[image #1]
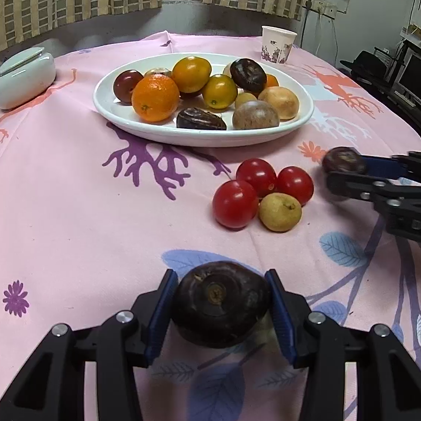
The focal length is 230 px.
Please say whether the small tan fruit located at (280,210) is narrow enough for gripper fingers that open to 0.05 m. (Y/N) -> Y
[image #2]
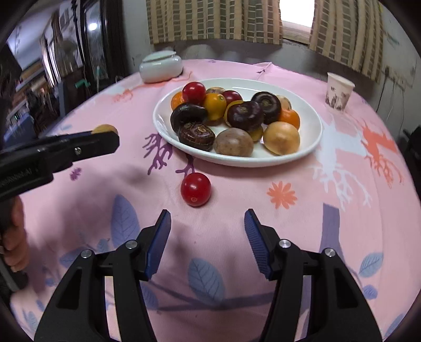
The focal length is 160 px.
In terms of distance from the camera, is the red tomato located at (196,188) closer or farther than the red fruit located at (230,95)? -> closer
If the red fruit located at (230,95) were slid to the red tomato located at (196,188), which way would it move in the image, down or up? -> down
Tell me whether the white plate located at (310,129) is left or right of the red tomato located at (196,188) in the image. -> right
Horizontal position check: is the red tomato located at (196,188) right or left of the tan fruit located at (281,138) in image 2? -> left
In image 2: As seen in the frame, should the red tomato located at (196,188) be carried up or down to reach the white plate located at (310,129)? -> up
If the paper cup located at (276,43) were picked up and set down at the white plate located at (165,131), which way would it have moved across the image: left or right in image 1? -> left
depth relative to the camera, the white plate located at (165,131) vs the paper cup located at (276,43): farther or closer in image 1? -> closer
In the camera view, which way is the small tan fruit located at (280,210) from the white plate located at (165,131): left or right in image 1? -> right
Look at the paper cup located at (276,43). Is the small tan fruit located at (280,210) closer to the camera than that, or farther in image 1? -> closer
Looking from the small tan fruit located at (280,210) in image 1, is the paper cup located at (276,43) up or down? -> up
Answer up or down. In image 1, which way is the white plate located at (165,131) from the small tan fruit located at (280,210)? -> up
